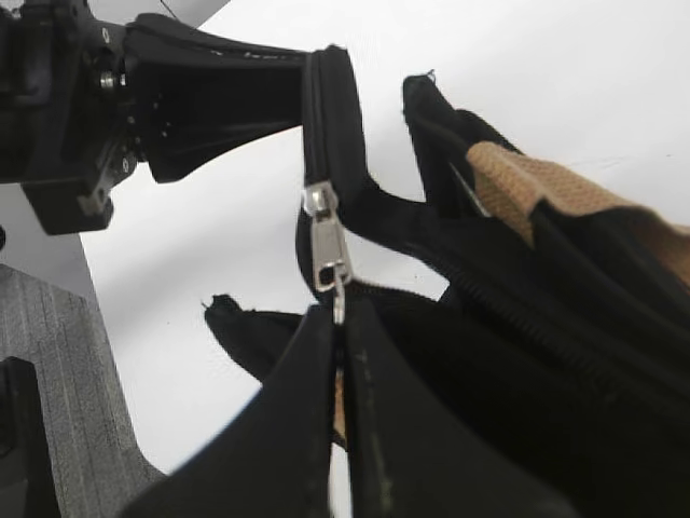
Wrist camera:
(1) Who's closer to the camera, the spot at 215,173 or the spot at 657,125?
Solution: Going with the spot at 657,125.
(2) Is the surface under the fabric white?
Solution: Yes, the surface under the fabric is white.
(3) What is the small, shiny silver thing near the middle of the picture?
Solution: It is a metal zipper pull.
(4) From where this photo was taken, how far away is the zipper near 507,314, in millimeters?
Solution: Roughly 124 mm.
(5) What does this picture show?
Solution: A black robotic gripper is holding the edge of a black and tan fabric item with a zipper, above a white surface.
